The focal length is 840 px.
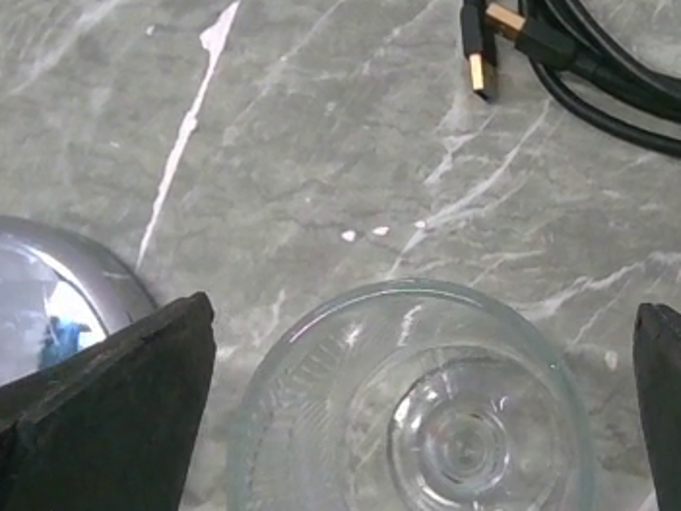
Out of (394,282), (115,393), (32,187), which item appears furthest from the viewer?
(32,187)

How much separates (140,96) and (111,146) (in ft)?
0.069

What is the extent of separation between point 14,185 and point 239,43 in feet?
0.316

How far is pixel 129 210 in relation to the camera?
0.306 meters

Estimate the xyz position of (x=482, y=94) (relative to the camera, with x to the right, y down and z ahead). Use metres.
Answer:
(0.047, -0.053, 0.270)

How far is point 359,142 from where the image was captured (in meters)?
0.288

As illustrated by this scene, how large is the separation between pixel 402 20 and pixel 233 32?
0.204ft

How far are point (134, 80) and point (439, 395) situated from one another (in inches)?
6.25

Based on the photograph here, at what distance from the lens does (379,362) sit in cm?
27.2

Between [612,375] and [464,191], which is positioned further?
[464,191]

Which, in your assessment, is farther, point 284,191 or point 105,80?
point 105,80

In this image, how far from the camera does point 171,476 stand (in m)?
0.134

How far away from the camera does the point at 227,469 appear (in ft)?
0.917

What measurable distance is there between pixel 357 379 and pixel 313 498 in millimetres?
39

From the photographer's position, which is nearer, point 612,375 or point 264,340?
point 612,375

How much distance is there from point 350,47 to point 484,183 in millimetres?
69

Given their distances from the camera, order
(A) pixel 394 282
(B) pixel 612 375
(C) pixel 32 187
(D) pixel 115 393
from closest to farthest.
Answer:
(D) pixel 115 393, (B) pixel 612 375, (A) pixel 394 282, (C) pixel 32 187

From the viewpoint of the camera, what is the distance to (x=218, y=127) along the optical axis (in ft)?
0.995

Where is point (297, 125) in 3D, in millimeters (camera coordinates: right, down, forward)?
(-14, -45, 295)

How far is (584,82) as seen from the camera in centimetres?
27.0

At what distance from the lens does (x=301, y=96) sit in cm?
29.7

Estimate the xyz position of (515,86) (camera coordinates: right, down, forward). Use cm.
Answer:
(5.9, -5.7, 27.7)

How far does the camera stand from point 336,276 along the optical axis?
282mm
